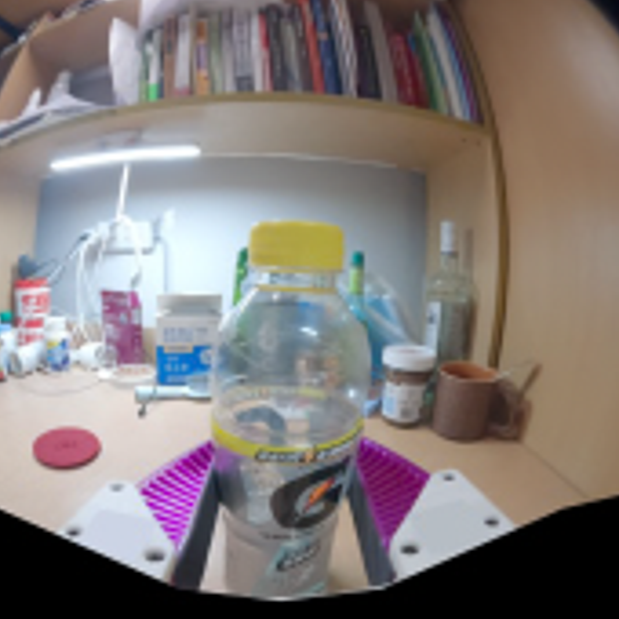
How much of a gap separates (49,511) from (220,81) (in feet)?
2.02

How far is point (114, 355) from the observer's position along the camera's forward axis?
0.57m

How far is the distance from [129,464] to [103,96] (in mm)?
973

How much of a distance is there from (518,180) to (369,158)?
1.085 feet

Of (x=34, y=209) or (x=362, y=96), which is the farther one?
(x=34, y=209)

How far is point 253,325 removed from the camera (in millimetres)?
100

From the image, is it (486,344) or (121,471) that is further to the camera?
(486,344)

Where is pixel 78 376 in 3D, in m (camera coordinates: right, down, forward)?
(-0.447, 0.133, 0.489)

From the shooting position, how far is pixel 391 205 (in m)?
0.77

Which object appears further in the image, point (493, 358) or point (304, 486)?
point (493, 358)

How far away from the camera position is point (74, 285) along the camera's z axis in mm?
672

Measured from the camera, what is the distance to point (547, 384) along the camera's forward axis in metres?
0.34

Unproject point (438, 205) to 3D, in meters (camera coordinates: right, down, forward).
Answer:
(0.290, -0.228, 0.638)

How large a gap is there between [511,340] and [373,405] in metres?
0.26

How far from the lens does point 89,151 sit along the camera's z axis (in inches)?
18.28

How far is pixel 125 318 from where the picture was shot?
56.7 centimetres

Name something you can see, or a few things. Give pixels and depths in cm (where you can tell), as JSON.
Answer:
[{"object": "dark-lidded jar", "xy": [409, 380], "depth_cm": 43.0}, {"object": "clear plastic bottle", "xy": [289, 387]}, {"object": "red coaster", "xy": [67, 449], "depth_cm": 26.0}, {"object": "brown mug", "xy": [467, 398], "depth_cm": 38.9}, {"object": "wooden desk", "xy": [20, 489]}]

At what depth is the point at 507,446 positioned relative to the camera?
36.5cm
